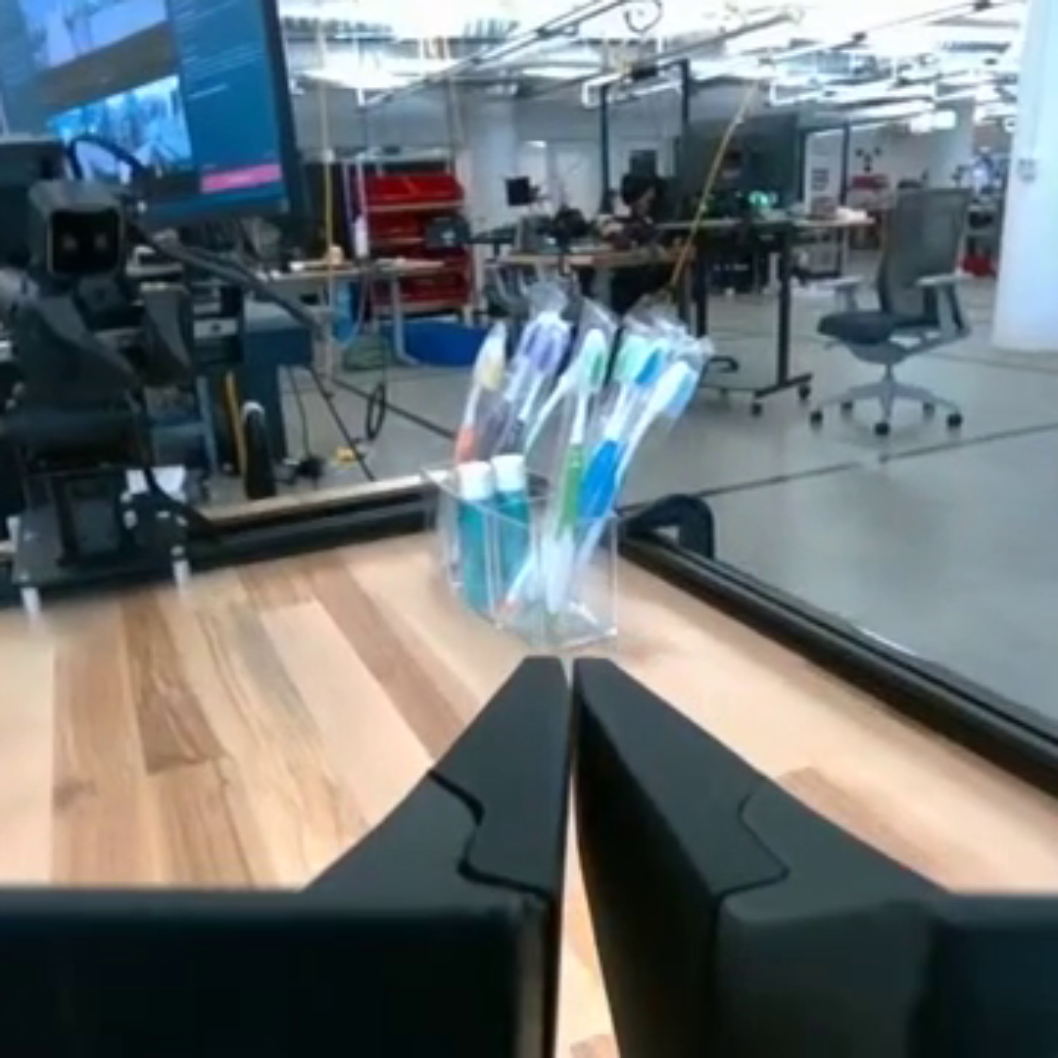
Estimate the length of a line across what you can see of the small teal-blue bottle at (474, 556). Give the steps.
Physical size ≈ 9.9 cm
Opposite edges: (474, 462), (474, 609)
Apparent size = 609 − 462 = 147 px
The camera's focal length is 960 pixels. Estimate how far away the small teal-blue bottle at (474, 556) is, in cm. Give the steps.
Depth = focal length × physical size ÷ apparent size = 960 × 9.9 ÷ 147 = 64.7 cm
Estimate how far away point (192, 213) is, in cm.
113.2
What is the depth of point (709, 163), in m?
5.01
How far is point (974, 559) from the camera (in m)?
3.11
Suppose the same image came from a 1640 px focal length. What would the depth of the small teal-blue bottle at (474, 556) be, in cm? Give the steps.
Depth = focal length × physical size ÷ apparent size = 1640 × 9.9 ÷ 147 = 110.4 cm
